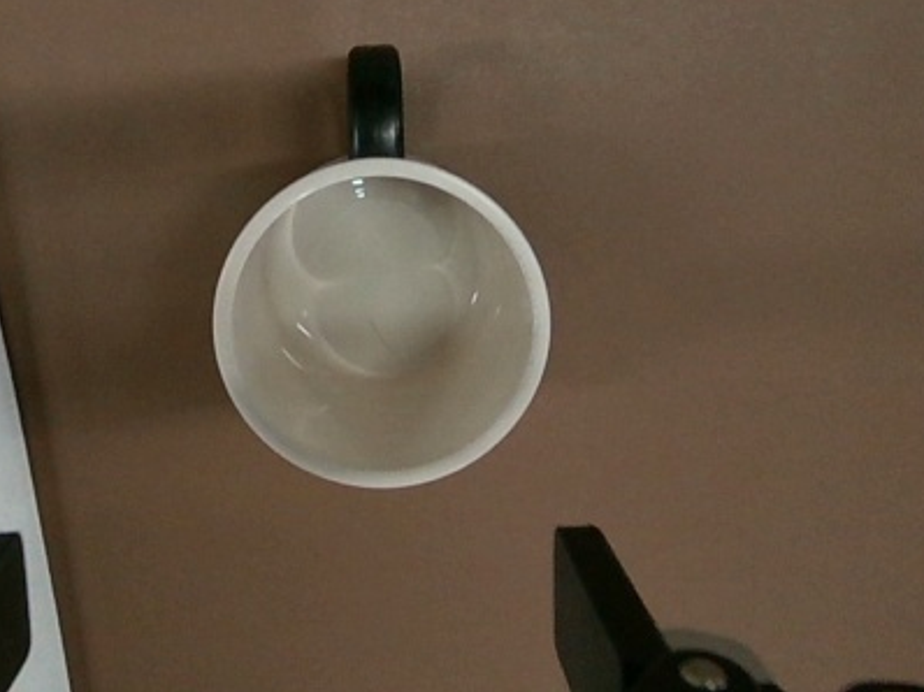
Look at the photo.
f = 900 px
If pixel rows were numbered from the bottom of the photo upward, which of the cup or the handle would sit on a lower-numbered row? the cup
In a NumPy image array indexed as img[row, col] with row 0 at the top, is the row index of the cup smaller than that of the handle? no
